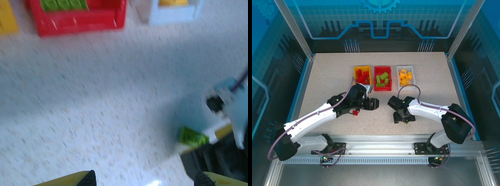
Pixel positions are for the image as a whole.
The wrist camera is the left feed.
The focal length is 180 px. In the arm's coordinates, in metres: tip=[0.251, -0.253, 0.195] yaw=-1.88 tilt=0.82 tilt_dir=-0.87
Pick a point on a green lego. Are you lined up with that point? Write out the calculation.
Green lego: at (192, 137)
Going straight down, the gripper lands at: (80, 160)
Offset right in the picture ≈ 0.192 m
Offset up in the picture ≈ 0.037 m
Picture right, in the arm's axes = (cos(yaw), sin(yaw)) = (cos(-1.88), sin(-1.88)) = (-0.304, -0.953)
Picture up, in the arm's axes = (-sin(yaw), cos(yaw)) = (0.953, -0.304)
Move = offset right × picture right + offset up × picture up = 0.192 × (-0.304, -0.953) + 0.037 × (0.953, -0.304) = (-0.023, -0.194) m
Target = tip + move = (0.251, -0.253) + (-0.023, -0.194) = (0.228, -0.447) m
Distance to move = √((-0.023)² + (-0.194)²) = 0.195 m
Lined up (within 0.02 m)? 0.195 ≥ 0.02, so no
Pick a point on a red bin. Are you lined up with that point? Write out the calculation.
Red bin: at (76, 17)
Going straight down, the gripper lands at: (80, 160)
Offset right in the picture ≈ -0.025 m
Offset up in the picture ≈ 0.180 m
Picture right, in the arm's axes = (cos(yaw), sin(yaw)) = (cos(-1.88), sin(-1.88)) = (-0.304, -0.953)
Picture up, in the arm's axes = (-sin(yaw), cos(yaw)) = (0.953, -0.304)
Move = offset right × picture right + offset up × picture up = -0.025 × (-0.304, -0.953) + 0.180 × (0.953, -0.304) = (0.179, -0.031) m
Target = tip + move = (0.251, -0.253) + (0.179, -0.031) = (0.430, -0.284) m
Distance to move = √(0.179² + (-0.031)²) = 0.182 m
Lined up (within 0.02 m)? 0.182 ≥ 0.02, so no
